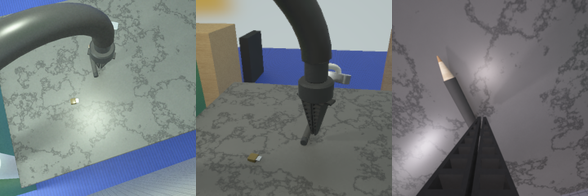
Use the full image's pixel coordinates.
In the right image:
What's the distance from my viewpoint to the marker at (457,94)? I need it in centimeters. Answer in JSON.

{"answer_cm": 12.3}

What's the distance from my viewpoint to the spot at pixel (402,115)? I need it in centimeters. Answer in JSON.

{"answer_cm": 15.3}

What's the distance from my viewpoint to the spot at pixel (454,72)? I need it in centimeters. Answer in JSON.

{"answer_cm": 12.9}

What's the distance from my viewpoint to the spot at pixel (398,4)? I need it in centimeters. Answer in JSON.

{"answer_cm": 10.3}

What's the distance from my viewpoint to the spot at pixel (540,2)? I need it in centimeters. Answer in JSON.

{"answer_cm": 10.2}

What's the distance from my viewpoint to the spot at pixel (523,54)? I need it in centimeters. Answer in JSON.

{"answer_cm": 12.1}

